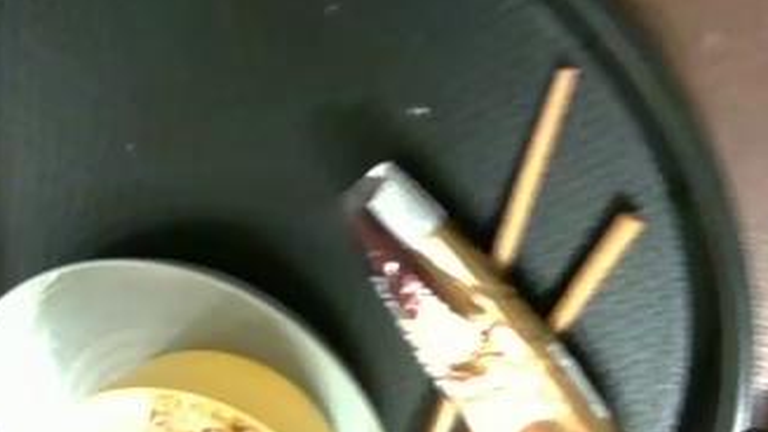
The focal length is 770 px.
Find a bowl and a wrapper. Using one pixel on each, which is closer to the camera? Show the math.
Bowl: at (104, 315), depth ≈ 29.2 cm
Wrapper: at (494, 360), depth ≈ 23.9 cm
Compare the depths: 23.9 < 29.2
Answer: wrapper
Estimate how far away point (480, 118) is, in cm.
24.5
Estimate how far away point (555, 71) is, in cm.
23.5
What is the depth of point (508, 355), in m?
0.237
